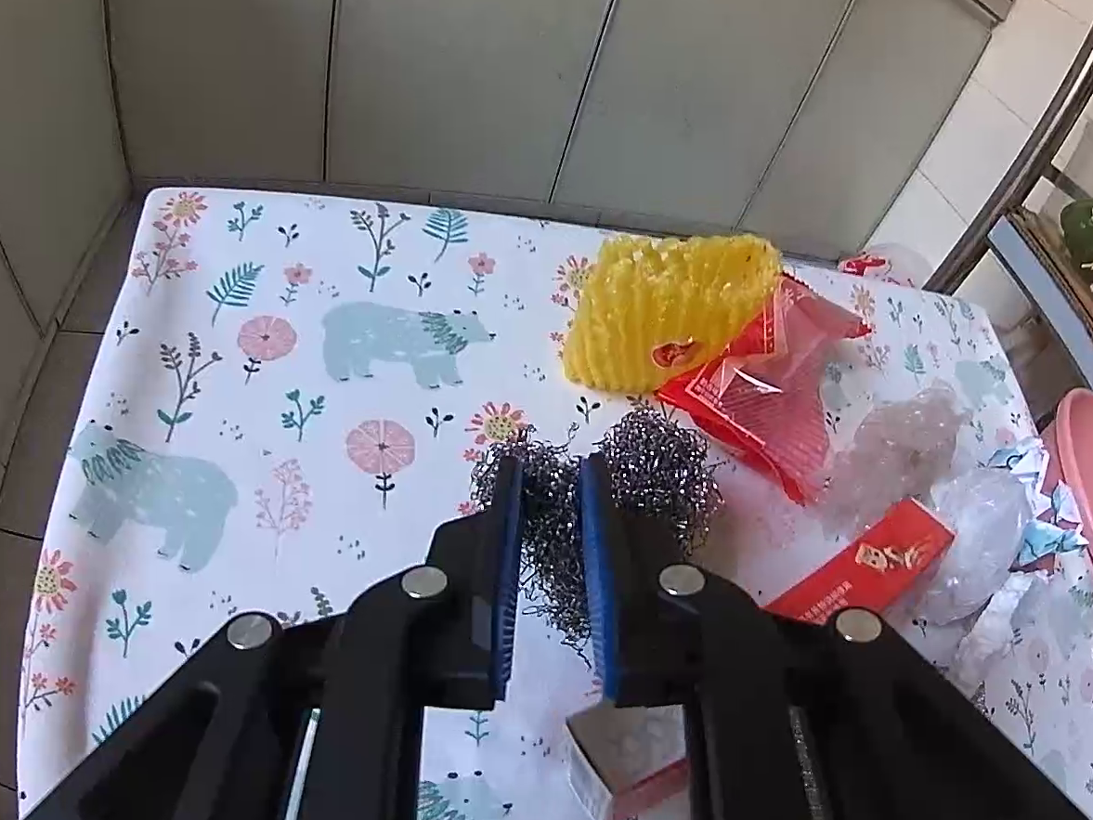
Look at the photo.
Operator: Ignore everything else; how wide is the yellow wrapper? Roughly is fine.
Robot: Approx. 57mm.
